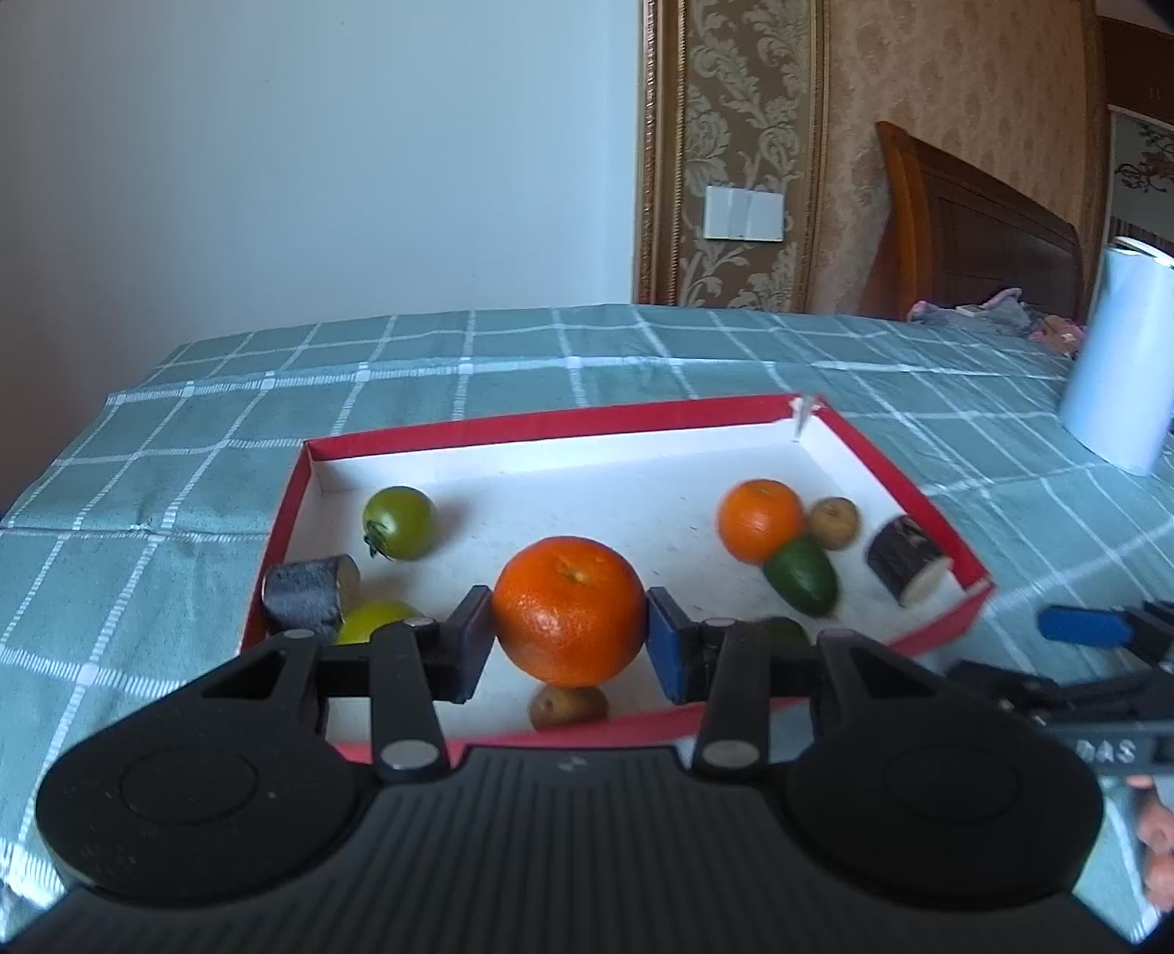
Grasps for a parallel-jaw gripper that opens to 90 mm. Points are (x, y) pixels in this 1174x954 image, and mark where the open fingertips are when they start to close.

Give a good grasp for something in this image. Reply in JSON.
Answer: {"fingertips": [[754, 622], [843, 572]]}

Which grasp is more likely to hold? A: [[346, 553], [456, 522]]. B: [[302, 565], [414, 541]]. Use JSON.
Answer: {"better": "A", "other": "finger_hits_object"}

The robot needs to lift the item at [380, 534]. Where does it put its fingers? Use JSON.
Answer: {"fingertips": [[358, 512], [459, 568]]}

